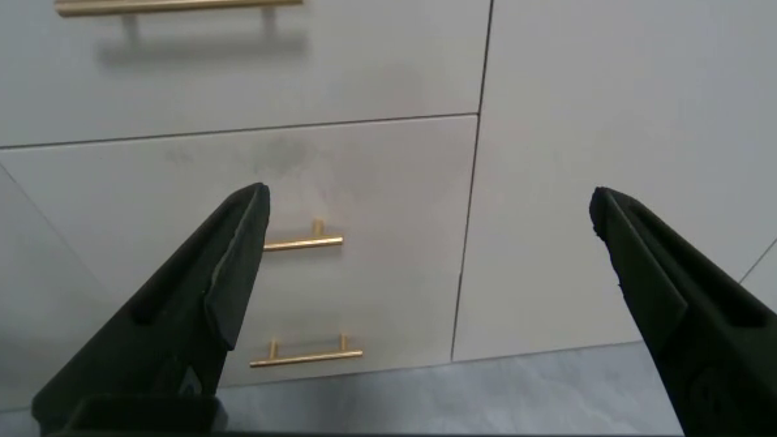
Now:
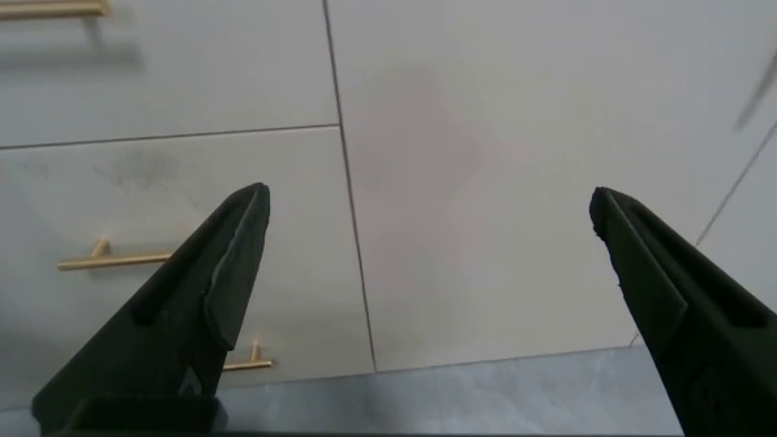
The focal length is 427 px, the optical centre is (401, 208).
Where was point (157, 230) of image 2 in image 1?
[278, 220]
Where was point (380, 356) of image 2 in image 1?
[458, 346]
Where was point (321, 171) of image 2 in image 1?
[449, 159]
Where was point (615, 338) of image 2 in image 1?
hidden
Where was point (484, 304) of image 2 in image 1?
[567, 292]
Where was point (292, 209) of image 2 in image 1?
[412, 197]
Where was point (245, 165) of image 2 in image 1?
[380, 153]
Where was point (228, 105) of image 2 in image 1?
[379, 93]
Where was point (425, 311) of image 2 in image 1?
[511, 300]
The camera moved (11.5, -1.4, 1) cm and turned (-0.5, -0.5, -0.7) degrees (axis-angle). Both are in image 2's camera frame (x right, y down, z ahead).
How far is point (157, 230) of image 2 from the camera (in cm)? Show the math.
Match in image 1: (278, 220)
Lens distortion: small
Corrected for the turn = (278, 220) rotated by (0.5, 0.5, 0.7) degrees = (282, 215)
Disparity in x = 282 − 157 = 125 px
Pixels from centre = 282 − 401 = -119 px
Depth = (focal length × move right − pixels from centre × move ahead) ÷ disparity = (427 × 11.5 − (-119) × 1) ÷ 125 = (4910.5 − (-119)) ÷ 125 = 5029.5 ÷ 125 = 40.2 cm
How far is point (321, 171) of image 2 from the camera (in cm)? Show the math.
Match in image 1: (449, 159)
Lens distortion: small
Corrected for the turn = (449, 159) rotated by (0.5, 0.5, 0.7) degrees = (453, 156)
Disparity in x = 453 − 321 = 132 px
Pixels from centre = 453 − 401 = 52 px
Depth = (focal length × move right − pixels from centre × move ahead) ÷ disparity = (427 × 11.5 − 52 × 1) ÷ 132 = (4910.5 − 52) ÷ 132 = 4858.5 ÷ 132 = 36.8 cm
